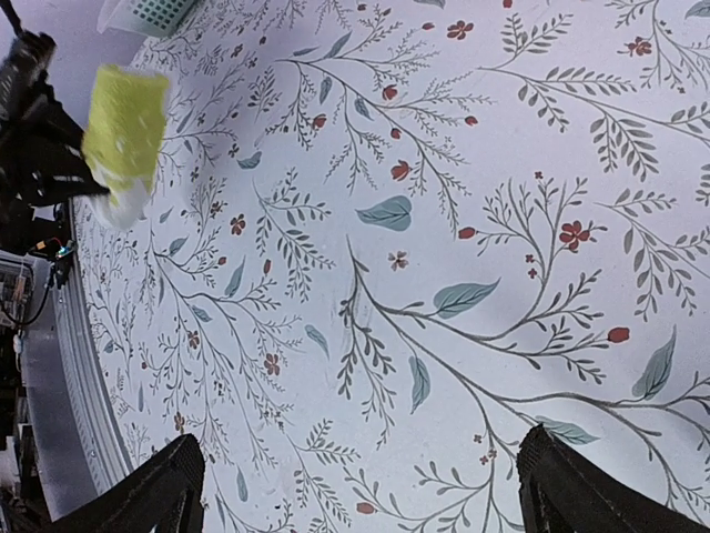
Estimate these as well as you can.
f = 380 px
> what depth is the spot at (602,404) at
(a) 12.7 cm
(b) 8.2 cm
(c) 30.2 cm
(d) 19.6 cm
(a) 12.7 cm
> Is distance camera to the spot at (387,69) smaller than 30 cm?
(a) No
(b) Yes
(b) Yes
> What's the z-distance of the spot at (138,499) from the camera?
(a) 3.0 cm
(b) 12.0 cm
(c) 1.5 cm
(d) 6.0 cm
(d) 6.0 cm
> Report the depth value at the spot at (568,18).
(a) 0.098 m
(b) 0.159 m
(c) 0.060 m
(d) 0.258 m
(b) 0.159 m
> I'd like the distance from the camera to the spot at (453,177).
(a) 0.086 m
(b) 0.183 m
(b) 0.183 m
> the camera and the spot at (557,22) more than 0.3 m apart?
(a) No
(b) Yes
(a) No
